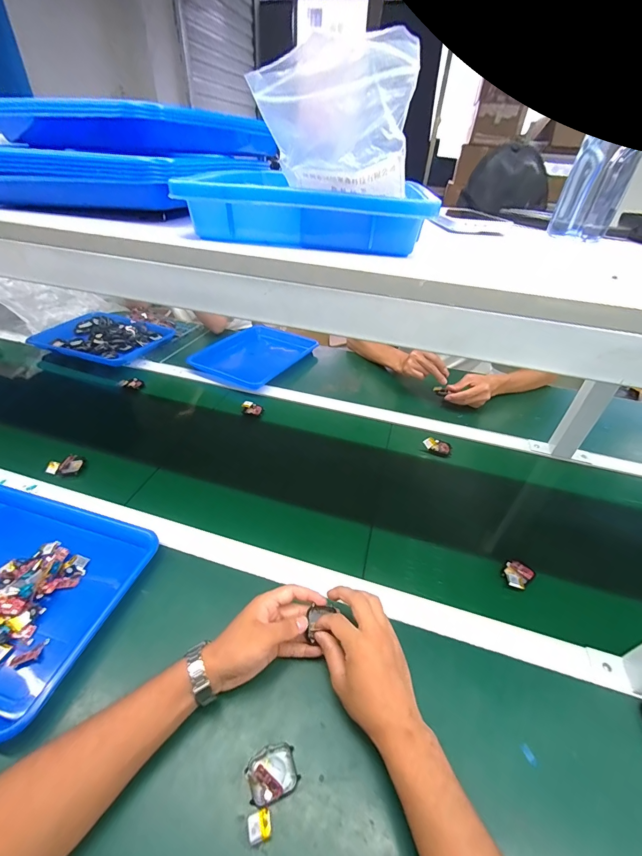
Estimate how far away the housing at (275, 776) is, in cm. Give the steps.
Endpoints: (265, 747), (278, 801)
Physical size ≈ 5.4 cm
Size in the image = √((278 - 265)² + (801 - 747)²) = 56 px
Focal length ≈ 350 px
Depth = focal length · physical size / size in the image = 350 · 5.4 / 56 = 33.8 cm
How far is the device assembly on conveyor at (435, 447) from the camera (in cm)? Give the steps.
Endpoints: (422, 443), (451, 453)
Physical size ≈ 6.5 cm
Size in the image = √((451 - 422)² + (453 - 443)²) = 31 px
Depth = focal length · physical size / size in the image = 350 · 6.5 / 31 = 73.4 cm
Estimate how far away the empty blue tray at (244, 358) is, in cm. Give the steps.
Endpoints: (186, 361), (316, 342)
Physical size ≈ 38.2 cm
Size in the image = √((316 - 186)² + (361 - 342)²) = 131 px
Depth = focal length · physical size / size in the image = 350 · 38.2 / 131 = 102.1 cm
